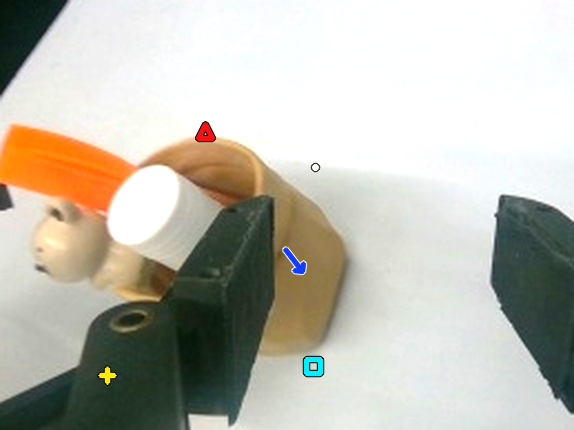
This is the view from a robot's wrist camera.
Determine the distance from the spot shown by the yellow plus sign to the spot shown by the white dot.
8.0 in

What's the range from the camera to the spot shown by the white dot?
10.1 in

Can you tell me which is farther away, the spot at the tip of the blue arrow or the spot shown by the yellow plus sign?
the spot at the tip of the blue arrow

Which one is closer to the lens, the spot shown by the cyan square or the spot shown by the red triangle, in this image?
the spot shown by the cyan square

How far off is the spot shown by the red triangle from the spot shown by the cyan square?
6.9 in

